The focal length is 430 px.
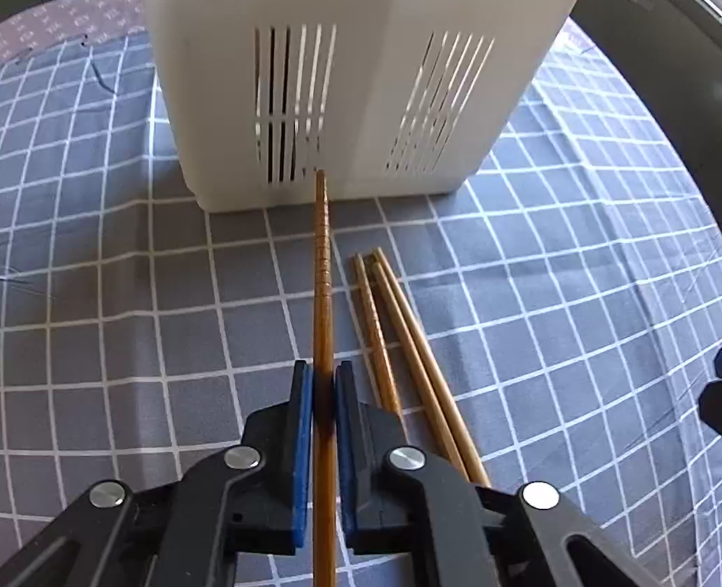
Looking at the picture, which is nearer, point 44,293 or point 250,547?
point 250,547

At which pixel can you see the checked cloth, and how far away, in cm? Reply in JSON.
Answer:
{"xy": [44, 267], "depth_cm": 15.5}

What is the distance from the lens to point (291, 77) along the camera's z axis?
0.119 m

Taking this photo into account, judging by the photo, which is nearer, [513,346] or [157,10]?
[157,10]

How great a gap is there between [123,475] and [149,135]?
164 millimetres

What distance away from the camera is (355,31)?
107mm

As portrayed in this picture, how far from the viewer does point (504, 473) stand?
0.518ft

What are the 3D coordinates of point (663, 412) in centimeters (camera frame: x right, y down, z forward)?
(16.4, 6.5, 18.2)

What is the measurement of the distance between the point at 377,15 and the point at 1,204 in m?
0.204

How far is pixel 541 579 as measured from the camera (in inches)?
2.13

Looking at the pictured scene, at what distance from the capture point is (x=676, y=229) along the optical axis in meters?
0.242

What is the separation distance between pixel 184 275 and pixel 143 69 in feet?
0.493

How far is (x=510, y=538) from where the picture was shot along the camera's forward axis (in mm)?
68

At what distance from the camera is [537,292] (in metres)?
0.195

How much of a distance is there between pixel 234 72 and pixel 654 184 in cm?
29.5

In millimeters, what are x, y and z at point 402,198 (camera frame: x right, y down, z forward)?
(20, -45, 203)

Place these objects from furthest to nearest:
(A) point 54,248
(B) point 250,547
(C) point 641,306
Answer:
1. (C) point 641,306
2. (A) point 54,248
3. (B) point 250,547

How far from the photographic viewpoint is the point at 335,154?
160 millimetres

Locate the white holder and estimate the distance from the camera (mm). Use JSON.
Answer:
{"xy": [360, 21], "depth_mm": 104}
